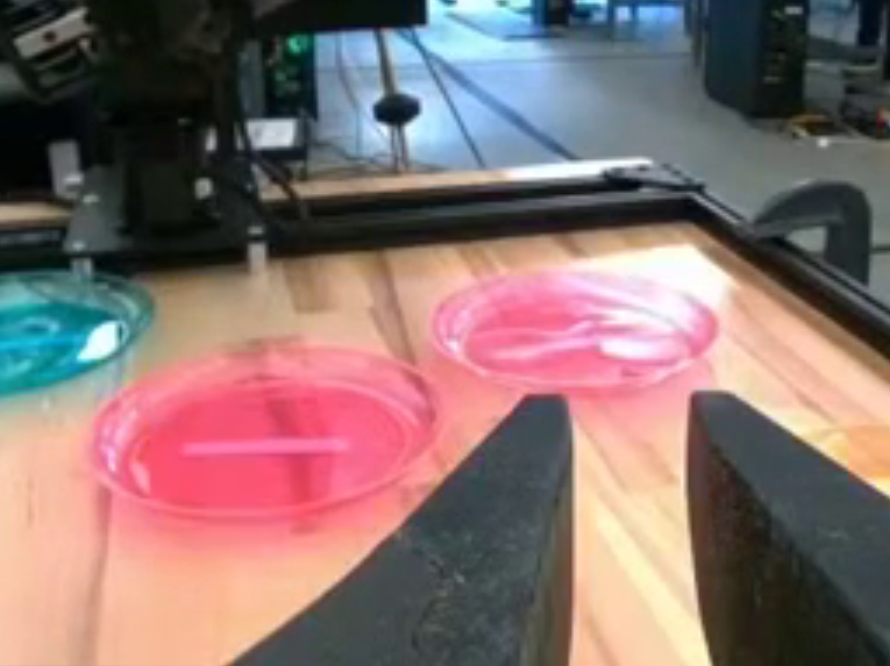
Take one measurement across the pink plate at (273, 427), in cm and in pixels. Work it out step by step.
Real span ≈ 15.3 cm
Opposite edges: (95, 430), (434, 430)
Apparent span = 434 − 95 = 339 px
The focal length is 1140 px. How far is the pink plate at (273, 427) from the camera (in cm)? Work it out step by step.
Depth = focal length × real span / apparent span = 1140 × 15.3 / 339 = 51.5 cm
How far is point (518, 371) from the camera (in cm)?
58.6
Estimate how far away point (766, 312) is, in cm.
66.6
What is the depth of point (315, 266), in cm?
73.3
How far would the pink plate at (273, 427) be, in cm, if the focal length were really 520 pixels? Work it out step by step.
Depth = focal length × real span / apparent span = 520 × 15.3 / 339 = 23.5 cm
